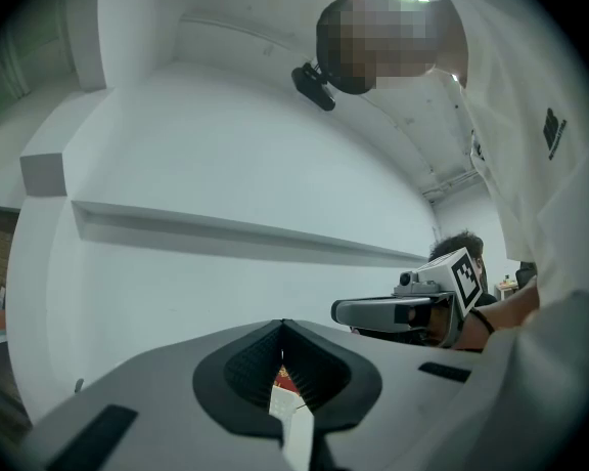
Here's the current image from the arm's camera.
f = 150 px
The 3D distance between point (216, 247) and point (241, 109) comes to 109 cm.
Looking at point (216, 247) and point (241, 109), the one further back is point (241, 109).
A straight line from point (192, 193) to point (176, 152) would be 28 cm long.
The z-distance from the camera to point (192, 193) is 64 cm.
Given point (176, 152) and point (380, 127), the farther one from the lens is point (380, 127).
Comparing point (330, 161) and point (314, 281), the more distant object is point (330, 161).
